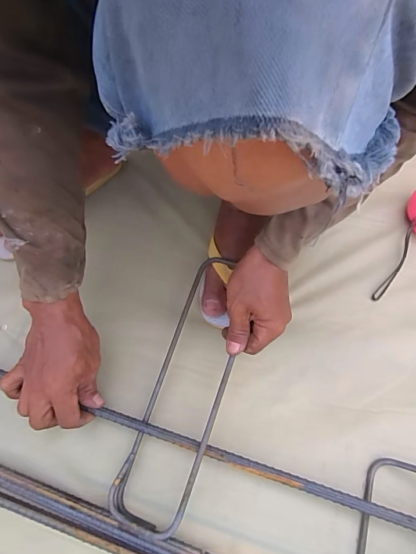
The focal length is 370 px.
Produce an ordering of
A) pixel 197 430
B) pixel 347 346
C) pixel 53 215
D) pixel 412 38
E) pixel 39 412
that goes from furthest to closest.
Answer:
pixel 347 346, pixel 197 430, pixel 39 412, pixel 53 215, pixel 412 38

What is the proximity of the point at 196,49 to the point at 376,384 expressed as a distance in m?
0.455

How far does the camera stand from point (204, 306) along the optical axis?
0.479m

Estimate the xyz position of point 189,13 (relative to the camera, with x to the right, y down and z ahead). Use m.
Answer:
(-0.006, -0.085, 0.119)

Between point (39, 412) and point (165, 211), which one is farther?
point (165, 211)

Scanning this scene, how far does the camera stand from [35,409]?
1.267 ft

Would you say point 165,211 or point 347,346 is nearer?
point 347,346

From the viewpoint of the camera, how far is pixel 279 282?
15.60 inches

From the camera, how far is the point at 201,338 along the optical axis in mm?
471

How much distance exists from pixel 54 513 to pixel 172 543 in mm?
125

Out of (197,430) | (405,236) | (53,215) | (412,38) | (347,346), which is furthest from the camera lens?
(405,236)

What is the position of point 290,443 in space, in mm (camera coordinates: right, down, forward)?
(91, 186, 415)

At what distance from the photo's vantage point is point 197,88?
0.436ft

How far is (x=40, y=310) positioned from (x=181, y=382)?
179mm

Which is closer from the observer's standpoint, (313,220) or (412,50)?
(412,50)

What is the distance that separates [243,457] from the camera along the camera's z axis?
39.1 cm

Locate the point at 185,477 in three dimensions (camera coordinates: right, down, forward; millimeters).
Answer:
(-25, 221, 412)

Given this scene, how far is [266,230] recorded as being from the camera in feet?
1.265

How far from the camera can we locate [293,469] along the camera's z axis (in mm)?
397

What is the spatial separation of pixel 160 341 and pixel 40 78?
310 millimetres

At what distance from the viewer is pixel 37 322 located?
1.263ft

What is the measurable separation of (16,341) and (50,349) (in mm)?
143

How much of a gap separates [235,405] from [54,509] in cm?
21.3
